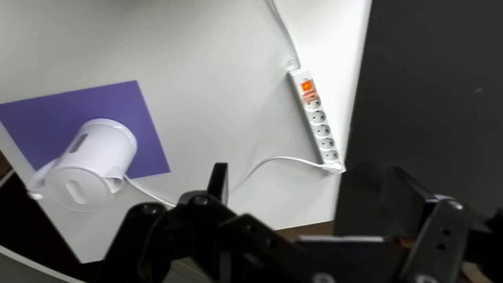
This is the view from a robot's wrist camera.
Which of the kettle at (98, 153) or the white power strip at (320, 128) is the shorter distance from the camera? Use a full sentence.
The nearer to the camera, of the kettle at (98, 153) and the white power strip at (320, 128), is the kettle.
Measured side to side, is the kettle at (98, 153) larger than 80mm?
yes
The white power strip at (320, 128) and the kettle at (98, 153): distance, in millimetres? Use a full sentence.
The kettle at (98, 153) lies at a distance from the white power strip at (320, 128) of about 510mm.
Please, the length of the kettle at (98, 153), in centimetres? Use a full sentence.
Tip to tip, the kettle at (98, 153) measures about 21.6cm.
